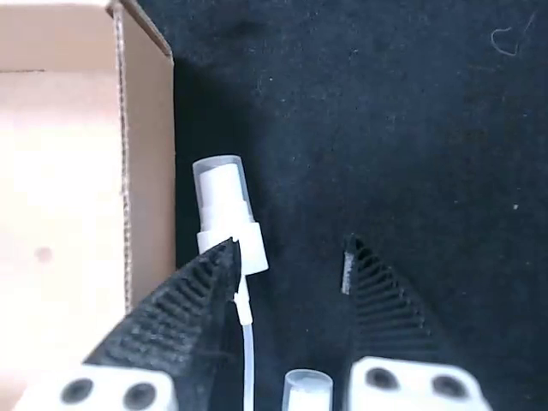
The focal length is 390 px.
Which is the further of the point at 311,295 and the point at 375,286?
the point at 311,295

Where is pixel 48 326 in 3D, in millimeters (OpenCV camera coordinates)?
(-86, 49, 151)

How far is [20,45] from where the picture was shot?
124 mm

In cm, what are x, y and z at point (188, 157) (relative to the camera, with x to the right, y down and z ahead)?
(-3.1, -1.7, 14.8)

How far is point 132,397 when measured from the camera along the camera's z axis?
0.075 metres

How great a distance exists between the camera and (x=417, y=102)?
143mm

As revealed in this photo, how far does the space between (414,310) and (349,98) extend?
0.081m

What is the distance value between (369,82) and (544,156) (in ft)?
0.226

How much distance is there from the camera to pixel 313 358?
148 mm

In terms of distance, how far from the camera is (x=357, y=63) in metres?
0.144

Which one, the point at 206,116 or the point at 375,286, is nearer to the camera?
the point at 375,286

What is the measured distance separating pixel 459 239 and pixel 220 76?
0.108m

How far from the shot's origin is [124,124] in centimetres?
9.9

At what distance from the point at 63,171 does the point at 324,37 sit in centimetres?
11.1

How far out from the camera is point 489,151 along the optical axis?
0.143 metres

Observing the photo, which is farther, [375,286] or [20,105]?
[20,105]

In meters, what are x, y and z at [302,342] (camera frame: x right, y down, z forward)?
(0.013, 0.054, 0.147)

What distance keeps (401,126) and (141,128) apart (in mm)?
92

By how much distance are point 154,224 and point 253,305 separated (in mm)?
52

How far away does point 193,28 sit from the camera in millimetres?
146

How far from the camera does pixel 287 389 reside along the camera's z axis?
0.471 feet
